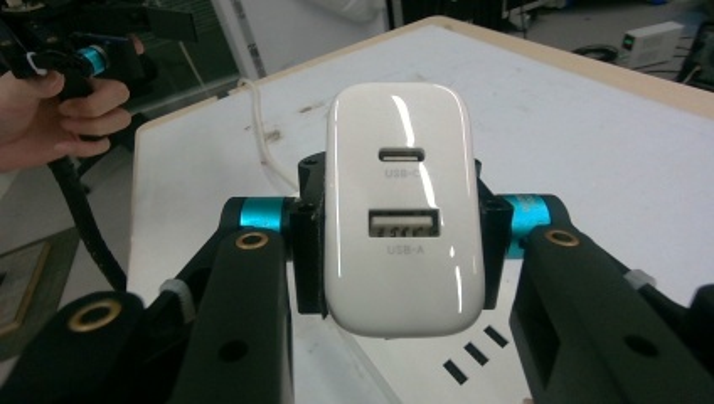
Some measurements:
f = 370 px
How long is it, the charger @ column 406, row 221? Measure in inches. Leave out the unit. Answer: 2.4
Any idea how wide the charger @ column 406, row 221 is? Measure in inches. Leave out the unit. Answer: 1.4
